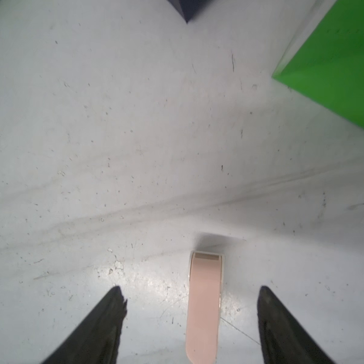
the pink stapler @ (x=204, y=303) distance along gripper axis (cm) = 3.3
